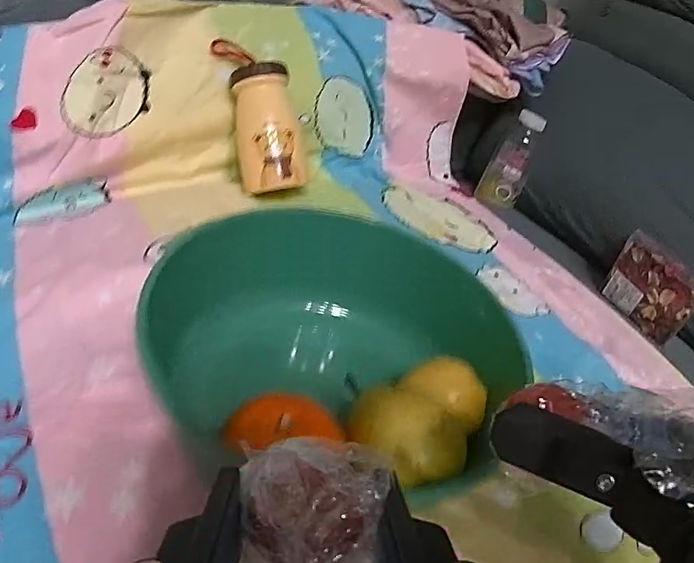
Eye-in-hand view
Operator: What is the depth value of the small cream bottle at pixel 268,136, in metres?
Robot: 0.463 m, roughly.
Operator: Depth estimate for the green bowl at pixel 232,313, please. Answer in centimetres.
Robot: About 30.0 cm.
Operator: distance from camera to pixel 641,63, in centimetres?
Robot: Roughly 68.2 cm.
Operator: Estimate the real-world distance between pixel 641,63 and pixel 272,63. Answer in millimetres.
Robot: Approximately 667 mm.
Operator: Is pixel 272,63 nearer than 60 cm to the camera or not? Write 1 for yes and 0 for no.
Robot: 1
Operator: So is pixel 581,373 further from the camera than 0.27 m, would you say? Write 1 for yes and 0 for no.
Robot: 1
